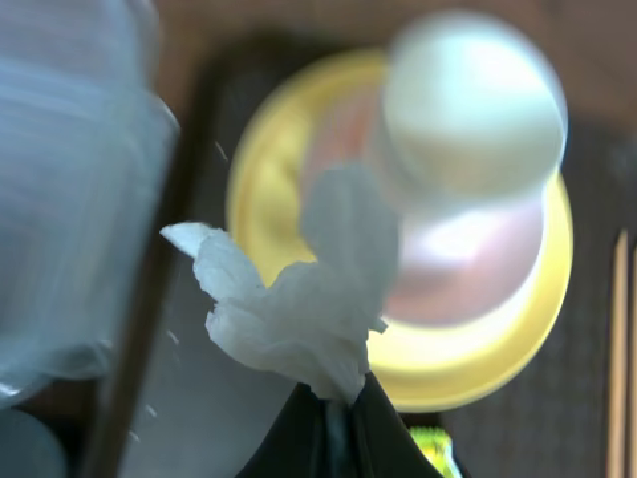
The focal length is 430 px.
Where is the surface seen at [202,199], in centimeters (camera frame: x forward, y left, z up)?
(22.5, 6.0, 2.0)

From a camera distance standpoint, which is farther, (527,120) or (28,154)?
(28,154)

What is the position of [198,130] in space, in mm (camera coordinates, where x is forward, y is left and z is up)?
(232, 64, 58)

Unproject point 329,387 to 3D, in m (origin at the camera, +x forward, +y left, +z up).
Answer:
(0.084, -0.002, -0.029)

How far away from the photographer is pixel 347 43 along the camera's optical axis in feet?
0.851

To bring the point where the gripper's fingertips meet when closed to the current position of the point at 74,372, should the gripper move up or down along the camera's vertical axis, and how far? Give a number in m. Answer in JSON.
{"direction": "down", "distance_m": 0.026}

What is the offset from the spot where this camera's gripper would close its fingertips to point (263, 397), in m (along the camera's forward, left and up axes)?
(0.116, 0.029, -0.043)

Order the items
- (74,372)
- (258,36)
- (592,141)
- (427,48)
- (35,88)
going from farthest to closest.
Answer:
(592,141) → (258,36) → (35,88) → (74,372) → (427,48)

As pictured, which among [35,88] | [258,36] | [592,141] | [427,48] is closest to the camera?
[427,48]

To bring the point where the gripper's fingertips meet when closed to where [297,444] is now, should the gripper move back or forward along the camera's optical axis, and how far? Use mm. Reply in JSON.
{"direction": "back", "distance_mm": 30}

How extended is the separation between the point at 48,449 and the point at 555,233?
271mm

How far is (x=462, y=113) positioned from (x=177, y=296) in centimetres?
15.4

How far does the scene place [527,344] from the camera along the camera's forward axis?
22.0 cm

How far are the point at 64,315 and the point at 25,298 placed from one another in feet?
0.062

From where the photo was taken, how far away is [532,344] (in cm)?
22.0

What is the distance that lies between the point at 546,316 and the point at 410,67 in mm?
152

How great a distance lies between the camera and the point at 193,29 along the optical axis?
243 millimetres

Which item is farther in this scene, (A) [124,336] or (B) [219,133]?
(B) [219,133]

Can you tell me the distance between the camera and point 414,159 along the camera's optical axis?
151 mm

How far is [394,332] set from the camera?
223 millimetres

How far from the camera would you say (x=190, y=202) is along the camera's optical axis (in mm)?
224

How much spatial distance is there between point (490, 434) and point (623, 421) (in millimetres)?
82

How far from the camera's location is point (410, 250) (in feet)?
0.716

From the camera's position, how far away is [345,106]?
9.28 inches

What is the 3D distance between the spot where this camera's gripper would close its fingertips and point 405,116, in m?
0.103

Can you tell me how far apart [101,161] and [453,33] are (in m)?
0.174

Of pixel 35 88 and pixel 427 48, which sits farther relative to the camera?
pixel 35 88
